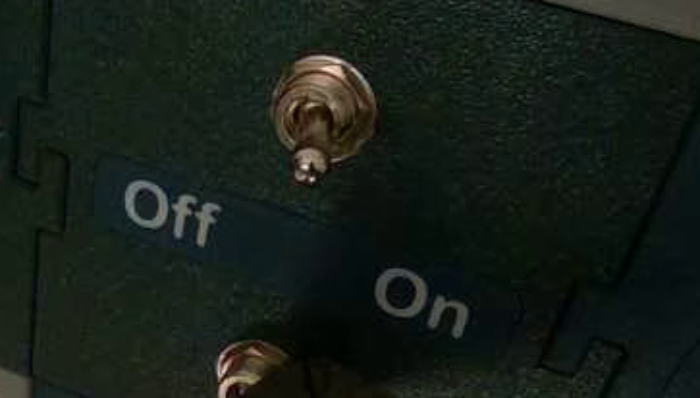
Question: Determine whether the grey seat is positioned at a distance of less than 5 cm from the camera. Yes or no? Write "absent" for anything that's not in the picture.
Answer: absent

Question: If you stretched a string from the point at (425, 116) straight to the top switch at (319, 124), how long would it be (centimeters)? Digits only. Write "absent" for anything that's not in the picture.
Answer: 1.6

Question: Which is closer: the point at (41, 391), the point at (382, 284)?
Answer: point at (382, 284)

